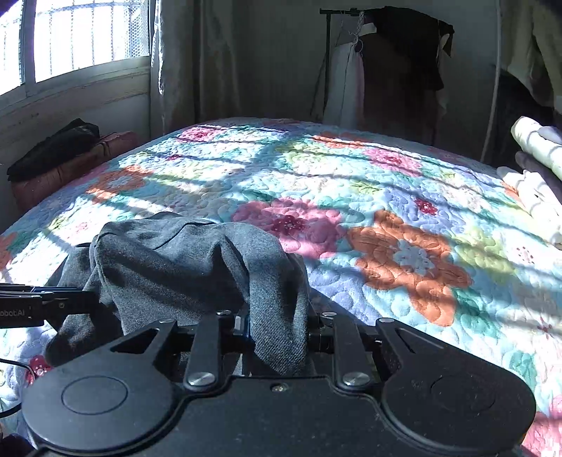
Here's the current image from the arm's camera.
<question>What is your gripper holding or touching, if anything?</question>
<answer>A dark grey cloth</answer>
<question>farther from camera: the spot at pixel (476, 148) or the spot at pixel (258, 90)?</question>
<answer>The spot at pixel (258, 90)</answer>
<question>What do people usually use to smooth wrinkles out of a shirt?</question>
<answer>An iron</answer>
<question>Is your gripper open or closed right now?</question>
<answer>Partly open</answer>
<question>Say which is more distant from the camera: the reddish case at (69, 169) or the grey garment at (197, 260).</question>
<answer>The reddish case</answer>
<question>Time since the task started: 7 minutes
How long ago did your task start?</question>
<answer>The task started 7 minutes ago.</answer>
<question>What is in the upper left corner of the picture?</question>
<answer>A window</answer>
